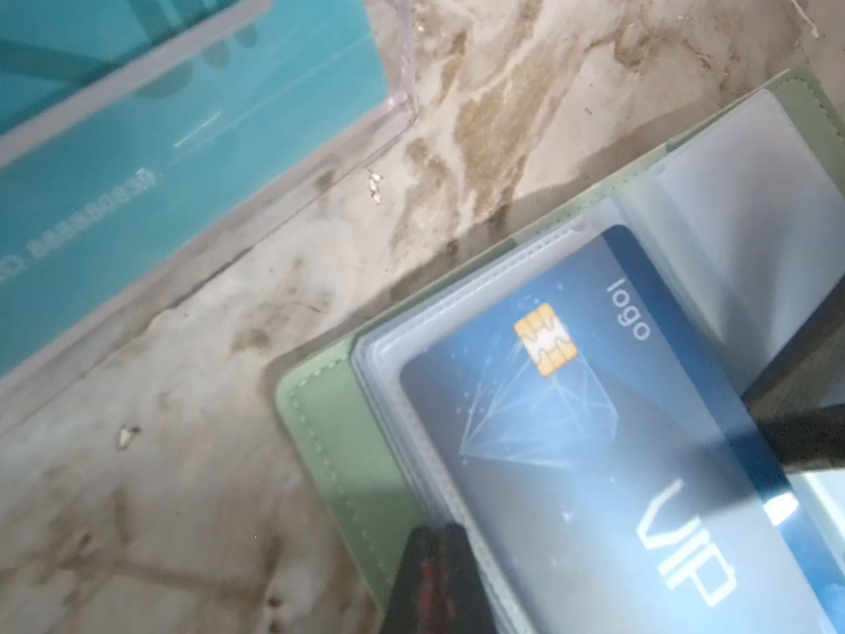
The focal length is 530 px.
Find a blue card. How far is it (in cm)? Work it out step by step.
Position in the image: (673, 573)
Edge pixels: (507, 580), (756, 433)
Size in pixels = √((756 − 507)² + (580 − 433)²) = 289 px
Actual size ≈ 5.4 cm
Depth = focal length × actual size / size in pixels = 530 × 5.4 / 289 = 9.9 cm
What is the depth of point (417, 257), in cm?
11.4
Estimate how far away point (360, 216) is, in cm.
11.2
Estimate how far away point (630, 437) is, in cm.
9.8
